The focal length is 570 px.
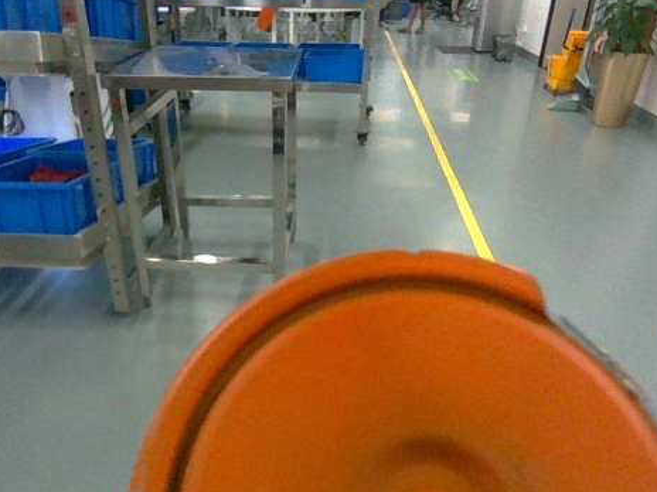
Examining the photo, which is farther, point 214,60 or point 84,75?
point 214,60

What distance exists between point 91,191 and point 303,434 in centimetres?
182.9

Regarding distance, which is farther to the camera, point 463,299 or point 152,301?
point 152,301

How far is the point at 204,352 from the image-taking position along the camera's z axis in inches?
2.92

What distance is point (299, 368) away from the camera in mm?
73

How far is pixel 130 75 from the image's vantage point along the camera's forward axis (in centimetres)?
161.5

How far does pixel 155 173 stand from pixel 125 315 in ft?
2.669

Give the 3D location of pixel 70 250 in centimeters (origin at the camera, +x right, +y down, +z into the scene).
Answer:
(-75.9, 1.5, 163.5)

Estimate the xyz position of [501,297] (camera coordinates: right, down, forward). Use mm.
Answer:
(23, 7, 77)

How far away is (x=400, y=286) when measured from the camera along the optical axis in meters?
0.077

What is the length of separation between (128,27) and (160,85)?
622 mm

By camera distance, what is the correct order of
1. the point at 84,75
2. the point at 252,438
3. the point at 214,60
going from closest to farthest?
the point at 252,438 < the point at 84,75 < the point at 214,60

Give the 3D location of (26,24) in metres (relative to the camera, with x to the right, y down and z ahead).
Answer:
(-0.787, -0.576, 1.484)

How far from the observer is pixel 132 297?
1919 millimetres

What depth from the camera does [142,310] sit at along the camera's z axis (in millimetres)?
1964

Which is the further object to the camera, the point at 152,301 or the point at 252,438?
the point at 152,301

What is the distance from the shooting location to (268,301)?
0.244ft

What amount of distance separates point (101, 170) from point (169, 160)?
25.51 inches

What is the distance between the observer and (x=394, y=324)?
0.076 meters

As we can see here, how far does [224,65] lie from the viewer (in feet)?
5.929

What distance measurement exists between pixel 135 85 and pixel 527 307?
1.708 meters

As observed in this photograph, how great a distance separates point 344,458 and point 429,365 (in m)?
0.017

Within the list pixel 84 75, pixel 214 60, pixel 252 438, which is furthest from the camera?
pixel 214 60
